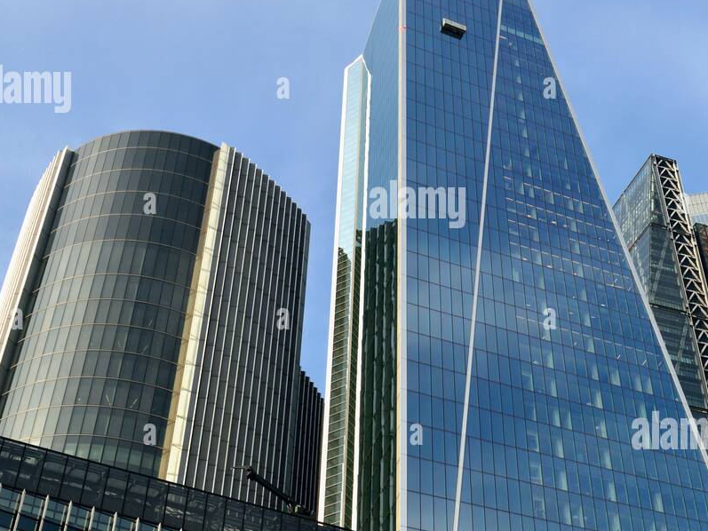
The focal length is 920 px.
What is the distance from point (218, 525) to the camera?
68.3 meters

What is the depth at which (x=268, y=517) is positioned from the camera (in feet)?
236

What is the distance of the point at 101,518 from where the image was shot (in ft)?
208

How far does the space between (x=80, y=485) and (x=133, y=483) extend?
3914mm

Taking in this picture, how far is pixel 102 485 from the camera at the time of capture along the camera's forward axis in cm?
6570

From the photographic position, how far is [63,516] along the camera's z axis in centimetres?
6210

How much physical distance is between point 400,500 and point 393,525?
2494 mm

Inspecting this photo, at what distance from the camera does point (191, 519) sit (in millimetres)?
67461

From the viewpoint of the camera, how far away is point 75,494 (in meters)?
64.2

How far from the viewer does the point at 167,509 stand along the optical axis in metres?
66.9

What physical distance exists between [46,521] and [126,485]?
672 centimetres

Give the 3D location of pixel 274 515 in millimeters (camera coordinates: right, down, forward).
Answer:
(-6131, 19317, 72371)

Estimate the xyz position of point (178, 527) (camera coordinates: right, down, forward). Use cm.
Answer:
(-1230, 1833, 6614)

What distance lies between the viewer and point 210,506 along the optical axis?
6913 cm

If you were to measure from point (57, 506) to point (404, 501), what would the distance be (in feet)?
96.4

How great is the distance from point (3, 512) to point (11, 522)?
0.80 metres

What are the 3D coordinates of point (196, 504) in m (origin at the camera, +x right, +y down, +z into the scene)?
(-11.41, 17.42, 68.56)
